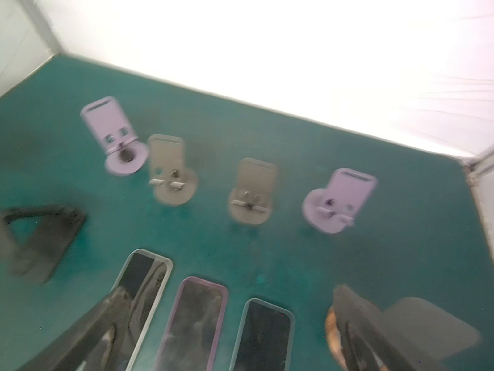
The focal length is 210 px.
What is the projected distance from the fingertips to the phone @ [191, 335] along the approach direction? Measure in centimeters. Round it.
about 11 centimeters
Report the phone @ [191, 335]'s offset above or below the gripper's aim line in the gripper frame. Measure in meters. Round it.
0.23 meters down
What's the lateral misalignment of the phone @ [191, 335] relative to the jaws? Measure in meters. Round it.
0.05 meters left
